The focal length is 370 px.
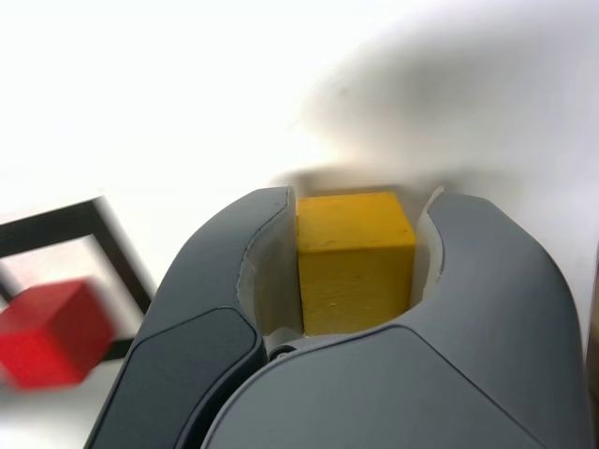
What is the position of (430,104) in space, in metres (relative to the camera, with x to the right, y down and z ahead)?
(0.056, -0.051, 0.152)

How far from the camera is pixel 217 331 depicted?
0.070m

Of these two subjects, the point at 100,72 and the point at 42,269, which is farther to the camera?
the point at 42,269

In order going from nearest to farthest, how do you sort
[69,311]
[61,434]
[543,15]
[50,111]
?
[543,15]
[50,111]
[69,311]
[61,434]

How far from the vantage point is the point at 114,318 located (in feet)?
0.718

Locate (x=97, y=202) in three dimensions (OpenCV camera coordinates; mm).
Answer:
(-100, -11, 183)

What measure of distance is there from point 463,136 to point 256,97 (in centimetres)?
9.1

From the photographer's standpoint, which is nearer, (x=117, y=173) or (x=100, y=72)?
(x=100, y=72)

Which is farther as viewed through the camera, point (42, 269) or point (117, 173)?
point (42, 269)

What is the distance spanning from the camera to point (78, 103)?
160 millimetres

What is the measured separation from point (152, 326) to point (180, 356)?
10mm

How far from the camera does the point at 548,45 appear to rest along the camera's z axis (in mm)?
140

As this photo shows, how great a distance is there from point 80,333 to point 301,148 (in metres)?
0.150

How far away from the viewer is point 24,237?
0.195m

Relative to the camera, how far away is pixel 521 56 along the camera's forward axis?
142mm

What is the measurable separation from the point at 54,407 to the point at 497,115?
33.7 centimetres

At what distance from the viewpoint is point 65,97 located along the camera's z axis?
0.159 metres

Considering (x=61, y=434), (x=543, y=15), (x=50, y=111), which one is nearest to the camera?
(x=543, y=15)

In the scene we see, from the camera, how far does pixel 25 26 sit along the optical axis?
0.481 feet

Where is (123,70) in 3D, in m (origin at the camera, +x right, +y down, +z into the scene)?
(-0.073, -0.065, 0.152)

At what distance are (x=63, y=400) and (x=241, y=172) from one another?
226 mm

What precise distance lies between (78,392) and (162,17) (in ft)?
0.824

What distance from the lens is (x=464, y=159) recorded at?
16.2 centimetres
